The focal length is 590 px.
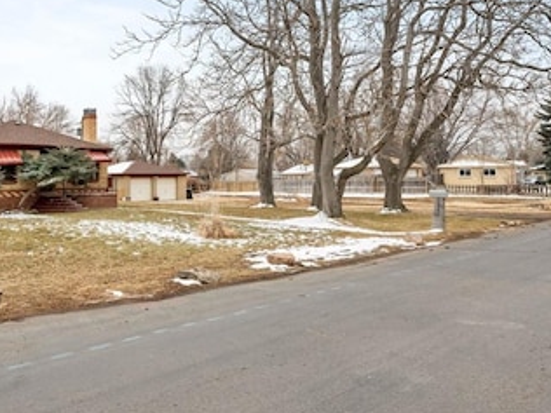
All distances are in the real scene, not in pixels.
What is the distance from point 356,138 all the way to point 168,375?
2476 centimetres

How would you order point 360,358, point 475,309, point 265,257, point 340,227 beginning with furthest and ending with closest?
point 340,227, point 265,257, point 475,309, point 360,358

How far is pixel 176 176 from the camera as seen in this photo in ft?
139

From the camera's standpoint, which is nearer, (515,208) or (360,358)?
(360,358)

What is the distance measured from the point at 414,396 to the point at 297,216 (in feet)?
63.2

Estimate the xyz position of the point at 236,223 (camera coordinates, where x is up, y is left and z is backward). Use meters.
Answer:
(-0.51, 1.24, -17.98)

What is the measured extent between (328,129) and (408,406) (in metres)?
17.3

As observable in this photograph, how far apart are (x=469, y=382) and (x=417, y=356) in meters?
0.62

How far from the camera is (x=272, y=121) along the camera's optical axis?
30.5m

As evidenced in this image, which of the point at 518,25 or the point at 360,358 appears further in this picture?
the point at 518,25

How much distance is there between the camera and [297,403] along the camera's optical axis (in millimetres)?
3966

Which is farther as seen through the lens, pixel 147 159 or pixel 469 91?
pixel 147 159

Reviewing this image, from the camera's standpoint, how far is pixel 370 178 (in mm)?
60472

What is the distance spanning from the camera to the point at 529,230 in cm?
1868

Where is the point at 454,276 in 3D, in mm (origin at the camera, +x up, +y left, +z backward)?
(-1000, -2585, -9581)

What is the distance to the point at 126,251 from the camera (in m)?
12.1

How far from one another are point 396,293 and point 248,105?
50.3 feet

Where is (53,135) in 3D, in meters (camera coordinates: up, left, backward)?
(3.62, 11.36, -28.41)

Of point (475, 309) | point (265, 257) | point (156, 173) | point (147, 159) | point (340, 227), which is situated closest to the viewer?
point (475, 309)

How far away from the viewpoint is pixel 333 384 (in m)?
4.36

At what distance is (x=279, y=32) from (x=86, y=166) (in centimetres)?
877

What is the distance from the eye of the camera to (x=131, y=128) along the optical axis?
196ft

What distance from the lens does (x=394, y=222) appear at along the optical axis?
22.4 m
